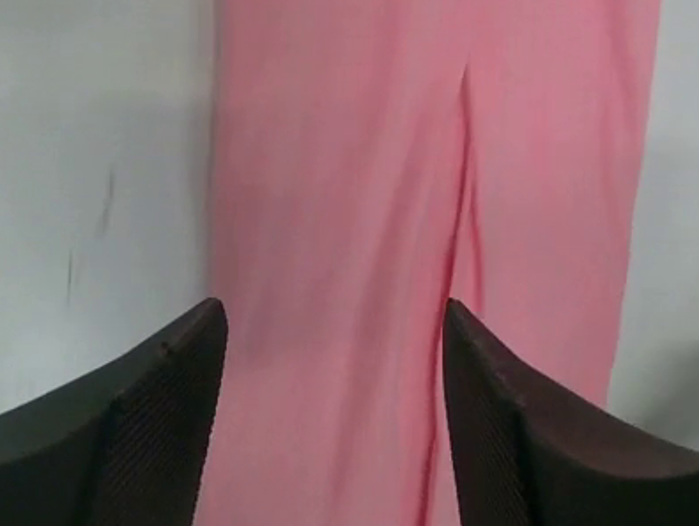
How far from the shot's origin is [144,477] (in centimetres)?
9.6

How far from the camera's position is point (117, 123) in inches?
8.92

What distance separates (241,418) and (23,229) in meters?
0.11

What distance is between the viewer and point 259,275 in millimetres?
265

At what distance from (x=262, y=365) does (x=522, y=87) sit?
160 mm

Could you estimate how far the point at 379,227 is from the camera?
0.28 meters

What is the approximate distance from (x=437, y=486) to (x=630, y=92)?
0.21m

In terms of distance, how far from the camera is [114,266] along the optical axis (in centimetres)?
23.9

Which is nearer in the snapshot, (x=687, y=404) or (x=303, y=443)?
(x=303, y=443)

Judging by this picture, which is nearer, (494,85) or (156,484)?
(156,484)

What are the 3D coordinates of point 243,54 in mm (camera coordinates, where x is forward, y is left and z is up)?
(238, 37, 72)

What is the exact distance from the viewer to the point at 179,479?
11.4cm

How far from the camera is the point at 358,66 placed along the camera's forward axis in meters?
0.26

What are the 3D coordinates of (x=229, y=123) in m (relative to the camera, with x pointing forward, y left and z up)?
(0.243, 0.042, 0.049)

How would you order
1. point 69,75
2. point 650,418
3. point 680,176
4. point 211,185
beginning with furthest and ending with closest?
point 650,418 → point 680,176 → point 211,185 → point 69,75

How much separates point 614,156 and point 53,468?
313 mm

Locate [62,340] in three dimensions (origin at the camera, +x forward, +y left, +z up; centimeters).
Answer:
(23.9, 9.8, -2.6)

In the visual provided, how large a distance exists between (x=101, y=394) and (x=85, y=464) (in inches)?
0.76

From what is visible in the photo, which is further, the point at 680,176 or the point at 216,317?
the point at 680,176

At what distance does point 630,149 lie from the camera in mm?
334

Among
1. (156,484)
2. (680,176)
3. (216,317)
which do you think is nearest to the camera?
(156,484)

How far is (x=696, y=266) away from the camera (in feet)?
1.25

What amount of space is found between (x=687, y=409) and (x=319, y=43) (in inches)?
12.47
